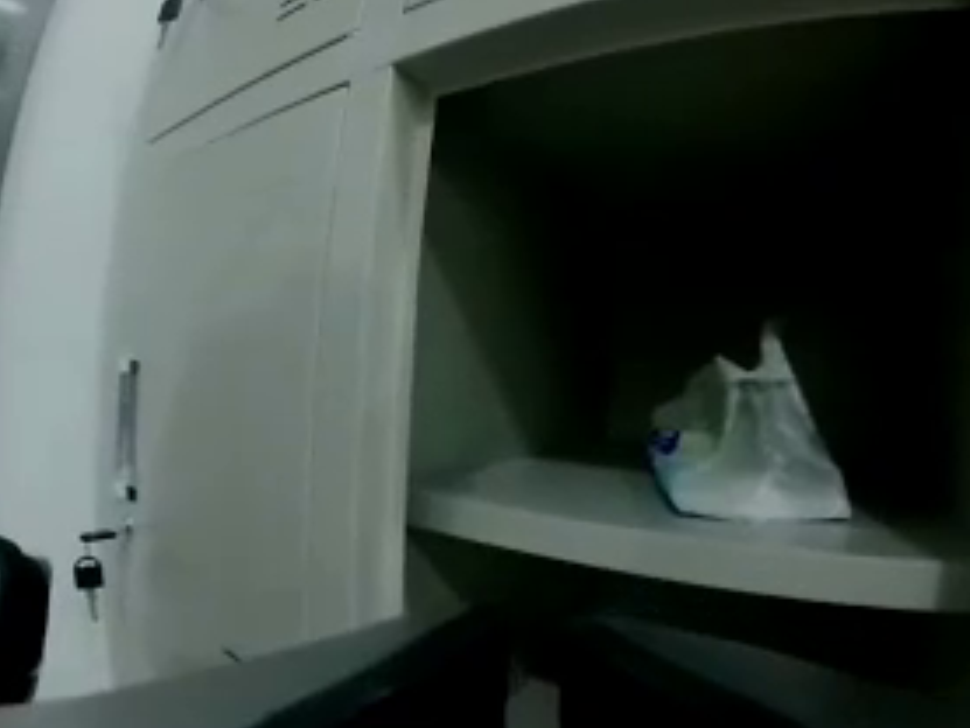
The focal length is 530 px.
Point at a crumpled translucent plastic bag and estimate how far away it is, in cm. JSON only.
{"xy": [754, 446], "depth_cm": 24.7}
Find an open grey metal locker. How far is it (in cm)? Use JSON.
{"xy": [681, 5], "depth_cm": 18.0}
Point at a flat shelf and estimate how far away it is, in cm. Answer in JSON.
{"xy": [576, 512], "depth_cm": 24.8}
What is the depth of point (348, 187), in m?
0.24
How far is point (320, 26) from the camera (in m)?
0.27
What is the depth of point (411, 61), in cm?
23.3
